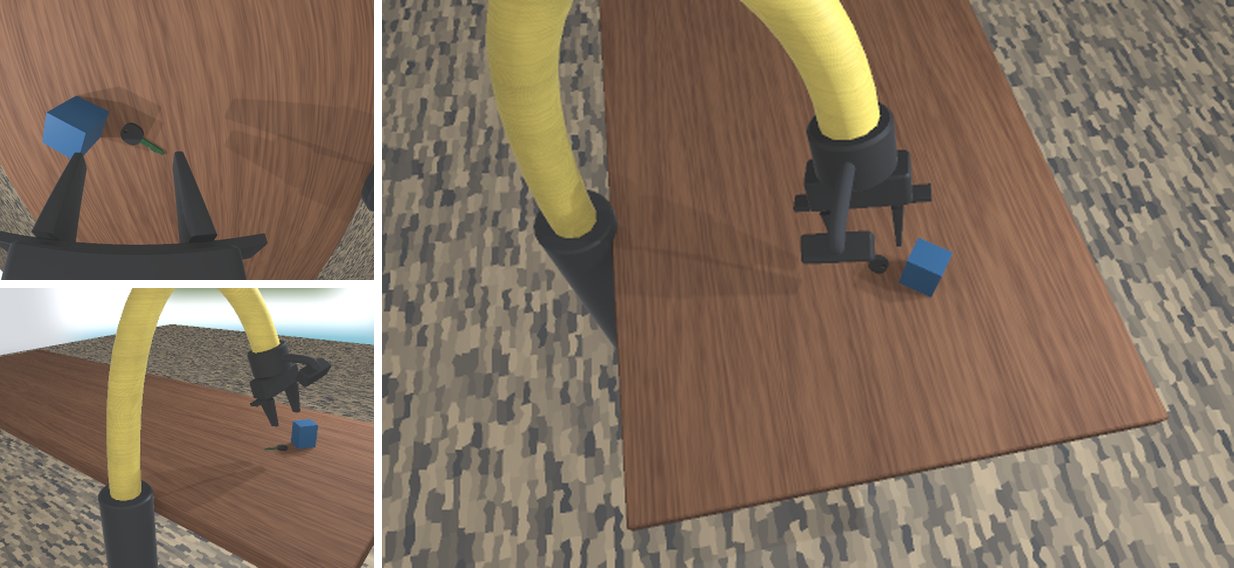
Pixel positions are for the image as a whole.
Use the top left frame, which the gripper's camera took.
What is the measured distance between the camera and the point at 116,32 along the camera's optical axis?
0.16m

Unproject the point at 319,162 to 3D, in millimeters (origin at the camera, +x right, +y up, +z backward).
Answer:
(152, -23, -207)

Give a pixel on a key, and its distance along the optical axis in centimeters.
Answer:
(137, 137), 20.3 centimeters

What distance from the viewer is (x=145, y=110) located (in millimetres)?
194

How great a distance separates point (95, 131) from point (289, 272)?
1.337ft

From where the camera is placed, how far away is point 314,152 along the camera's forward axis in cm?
20.2

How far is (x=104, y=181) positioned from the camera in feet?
0.78

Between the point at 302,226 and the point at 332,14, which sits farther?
the point at 302,226

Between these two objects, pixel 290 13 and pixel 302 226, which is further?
pixel 302 226

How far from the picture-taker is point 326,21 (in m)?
0.14

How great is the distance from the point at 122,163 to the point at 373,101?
298 millimetres

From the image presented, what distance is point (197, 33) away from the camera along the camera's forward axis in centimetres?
16.0

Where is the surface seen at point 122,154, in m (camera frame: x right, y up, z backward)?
(-0.070, -0.016, -0.218)

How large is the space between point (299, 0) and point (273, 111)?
0.11 metres

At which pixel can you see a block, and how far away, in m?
(73, 126), 0.148 m

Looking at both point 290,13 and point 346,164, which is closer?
point 290,13

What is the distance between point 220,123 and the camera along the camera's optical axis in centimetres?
19.5

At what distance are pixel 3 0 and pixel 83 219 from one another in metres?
0.33

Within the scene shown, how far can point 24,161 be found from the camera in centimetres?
23.5
